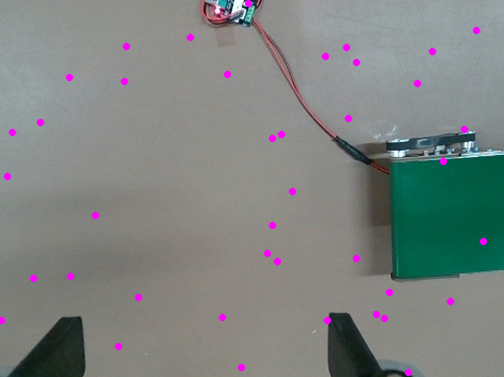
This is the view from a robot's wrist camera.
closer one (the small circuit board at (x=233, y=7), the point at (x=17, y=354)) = small circuit board at (x=233, y=7)
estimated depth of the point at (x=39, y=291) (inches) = 23
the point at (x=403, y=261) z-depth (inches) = 21
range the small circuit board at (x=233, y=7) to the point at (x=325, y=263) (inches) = 15
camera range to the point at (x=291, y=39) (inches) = 21
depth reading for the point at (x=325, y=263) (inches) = 24
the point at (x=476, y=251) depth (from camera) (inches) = 21
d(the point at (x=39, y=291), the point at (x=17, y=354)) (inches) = 4
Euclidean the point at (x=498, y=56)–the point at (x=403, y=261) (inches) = 12
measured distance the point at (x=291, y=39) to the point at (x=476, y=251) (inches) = 14
